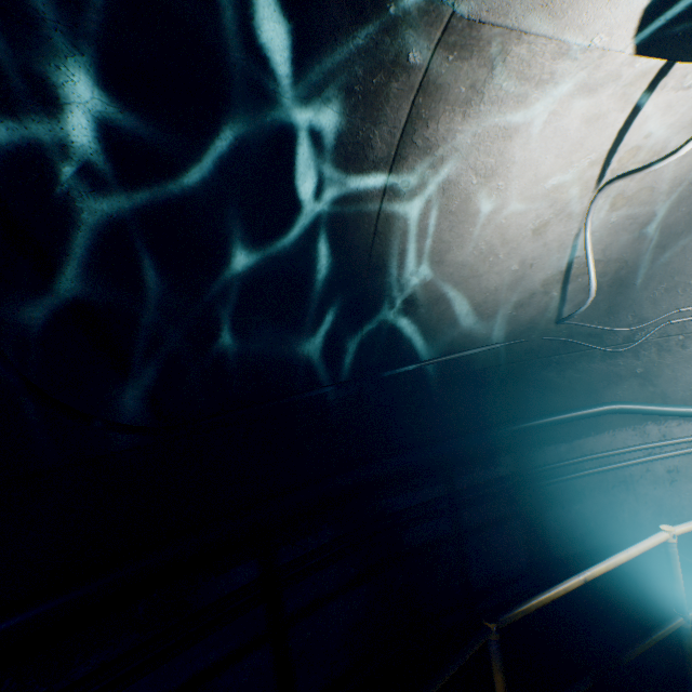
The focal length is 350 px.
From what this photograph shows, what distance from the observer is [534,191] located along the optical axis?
245cm

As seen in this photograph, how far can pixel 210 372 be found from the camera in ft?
6.89

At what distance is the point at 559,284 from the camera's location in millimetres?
3166

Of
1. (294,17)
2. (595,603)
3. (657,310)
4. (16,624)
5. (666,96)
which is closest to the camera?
(294,17)

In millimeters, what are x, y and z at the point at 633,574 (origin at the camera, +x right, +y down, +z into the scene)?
(2825, 2250, 3404)

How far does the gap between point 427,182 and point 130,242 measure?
5.43 feet

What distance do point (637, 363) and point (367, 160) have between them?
368 centimetres

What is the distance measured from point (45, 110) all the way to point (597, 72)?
246cm

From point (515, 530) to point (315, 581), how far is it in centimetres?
207

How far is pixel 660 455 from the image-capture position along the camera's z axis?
3527 millimetres

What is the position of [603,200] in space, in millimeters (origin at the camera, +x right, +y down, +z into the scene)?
(2000, -1128, 2684)

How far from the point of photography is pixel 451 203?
2291 millimetres

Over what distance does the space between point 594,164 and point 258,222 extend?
2.33 metres

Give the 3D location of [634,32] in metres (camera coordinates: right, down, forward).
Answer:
(1.23, -1.34, 1.48)

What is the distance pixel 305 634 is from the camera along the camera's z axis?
2514mm

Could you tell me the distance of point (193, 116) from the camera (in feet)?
4.41

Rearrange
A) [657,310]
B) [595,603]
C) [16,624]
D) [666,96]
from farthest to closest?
[657,310], [595,603], [666,96], [16,624]

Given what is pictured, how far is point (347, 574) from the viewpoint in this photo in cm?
275

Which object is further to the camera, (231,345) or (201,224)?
(231,345)

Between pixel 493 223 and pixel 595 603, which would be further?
pixel 595 603

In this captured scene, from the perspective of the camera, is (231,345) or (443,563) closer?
(231,345)

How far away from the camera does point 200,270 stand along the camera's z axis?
1812mm

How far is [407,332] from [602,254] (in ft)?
6.34
